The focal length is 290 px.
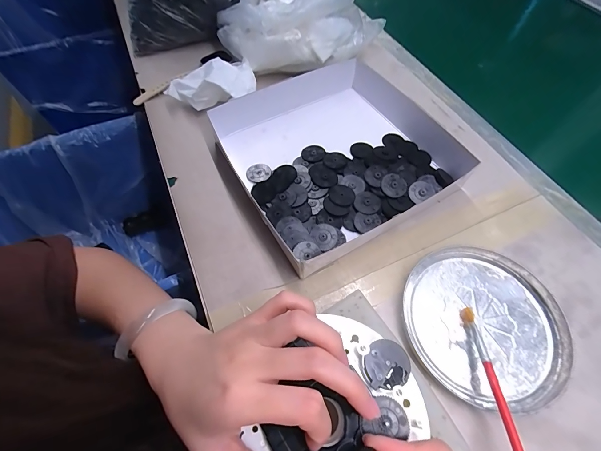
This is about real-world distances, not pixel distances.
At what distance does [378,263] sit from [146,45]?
0.452 metres

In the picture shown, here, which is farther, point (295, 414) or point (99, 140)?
point (99, 140)

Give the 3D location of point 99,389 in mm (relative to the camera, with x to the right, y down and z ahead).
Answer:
(-204, 167, 297)

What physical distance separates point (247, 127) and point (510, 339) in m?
0.341

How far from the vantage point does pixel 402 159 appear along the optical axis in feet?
1.072

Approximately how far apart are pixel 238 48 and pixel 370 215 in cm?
28.6

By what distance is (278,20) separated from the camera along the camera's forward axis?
34.2 cm

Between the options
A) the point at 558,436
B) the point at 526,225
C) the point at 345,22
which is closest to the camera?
the point at 558,436

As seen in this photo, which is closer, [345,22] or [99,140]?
[345,22]

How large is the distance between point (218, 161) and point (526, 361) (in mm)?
337

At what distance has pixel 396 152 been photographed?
335 millimetres

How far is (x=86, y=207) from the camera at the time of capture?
0.688 m

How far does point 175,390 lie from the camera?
0.168m

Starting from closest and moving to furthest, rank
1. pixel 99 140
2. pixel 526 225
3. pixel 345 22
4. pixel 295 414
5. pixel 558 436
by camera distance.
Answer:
pixel 295 414 → pixel 558 436 → pixel 526 225 → pixel 345 22 → pixel 99 140

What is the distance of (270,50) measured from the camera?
0.365m

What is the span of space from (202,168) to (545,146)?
83.8cm

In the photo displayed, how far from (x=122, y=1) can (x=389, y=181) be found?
0.680m

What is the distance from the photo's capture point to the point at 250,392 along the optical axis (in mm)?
143

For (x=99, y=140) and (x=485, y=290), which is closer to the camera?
(x=485, y=290)

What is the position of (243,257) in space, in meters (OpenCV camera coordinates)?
(-0.053, 0.030, 0.276)

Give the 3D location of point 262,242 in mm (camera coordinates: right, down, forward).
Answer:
(-37, 16, 281)

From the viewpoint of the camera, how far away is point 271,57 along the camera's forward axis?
37.0 cm

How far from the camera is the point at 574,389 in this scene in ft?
0.731
